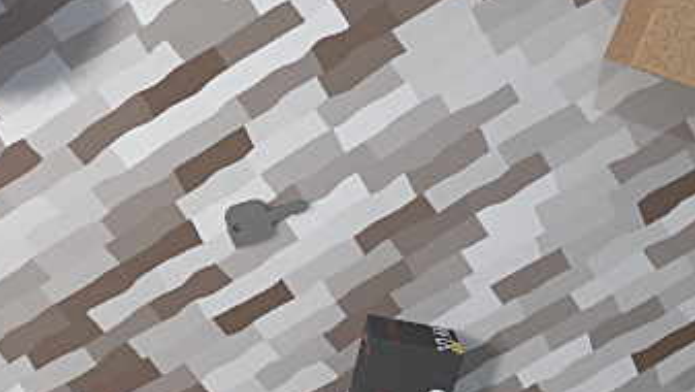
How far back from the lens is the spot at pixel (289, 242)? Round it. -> Approx. 0.40 m.
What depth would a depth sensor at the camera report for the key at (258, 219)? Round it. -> Approx. 0.39 m.
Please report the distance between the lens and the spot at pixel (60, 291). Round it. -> Approx. 0.40 m.
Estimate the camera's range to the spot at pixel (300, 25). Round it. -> Approx. 0.37 m.
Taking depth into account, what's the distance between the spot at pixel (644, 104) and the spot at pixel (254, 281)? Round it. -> Approx. 0.20 m.
